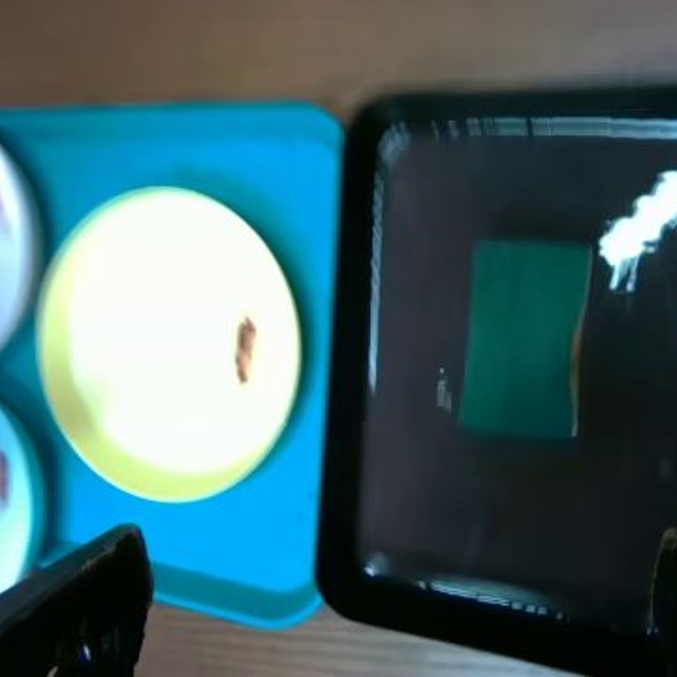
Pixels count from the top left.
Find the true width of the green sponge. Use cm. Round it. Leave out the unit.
5
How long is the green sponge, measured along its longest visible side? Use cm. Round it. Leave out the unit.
9
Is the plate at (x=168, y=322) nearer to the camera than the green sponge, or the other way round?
green sponge
